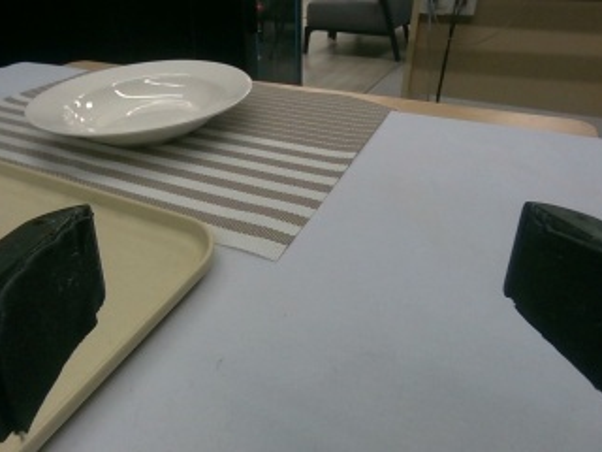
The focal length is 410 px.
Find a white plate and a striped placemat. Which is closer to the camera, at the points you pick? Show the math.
White plate: pixel (134, 104), depth ≈ 44.7 cm
Striped placemat: pixel (249, 174), depth ≈ 32.8 cm
Depths: 32.8 < 44.7
Answer: striped placemat
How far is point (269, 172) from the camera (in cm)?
33.0
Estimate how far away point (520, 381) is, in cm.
17.1
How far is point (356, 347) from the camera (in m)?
0.190
